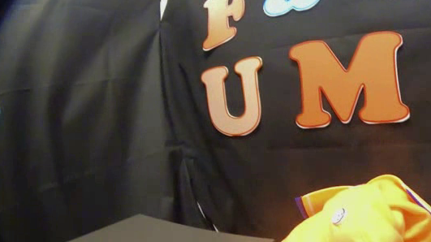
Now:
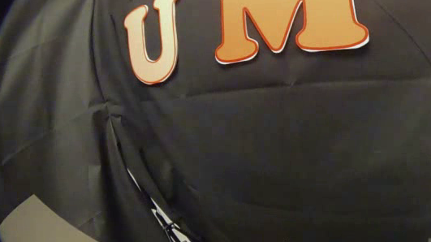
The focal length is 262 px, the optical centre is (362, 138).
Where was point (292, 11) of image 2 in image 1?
[356, 93]
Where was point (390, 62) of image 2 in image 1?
[423, 130]
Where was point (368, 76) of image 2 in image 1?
[409, 140]
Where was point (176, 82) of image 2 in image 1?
[257, 137]
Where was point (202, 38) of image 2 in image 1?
[283, 105]
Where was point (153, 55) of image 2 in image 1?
[236, 112]
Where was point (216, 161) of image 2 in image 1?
[287, 200]
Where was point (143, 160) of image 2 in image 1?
[211, 196]
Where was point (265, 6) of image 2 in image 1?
[336, 87]
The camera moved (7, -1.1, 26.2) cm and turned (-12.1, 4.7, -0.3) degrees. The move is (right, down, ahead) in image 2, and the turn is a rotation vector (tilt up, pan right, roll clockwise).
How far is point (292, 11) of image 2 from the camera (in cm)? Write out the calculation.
Match in image 1: (356, 93)
Lens distortion: too large to triangulate
Depth ≈ 50.3 cm
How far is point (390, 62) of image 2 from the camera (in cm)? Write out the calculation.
Match in image 1: (423, 130)
Lens distortion: too large to triangulate
Depth ≈ 53.7 cm
